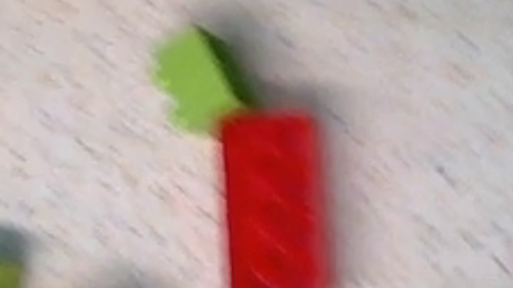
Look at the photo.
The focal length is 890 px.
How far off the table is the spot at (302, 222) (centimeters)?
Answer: 2.0 centimeters
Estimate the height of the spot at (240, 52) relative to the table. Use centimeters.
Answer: 0.0 centimeters
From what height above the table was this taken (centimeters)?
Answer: 30.6 centimeters
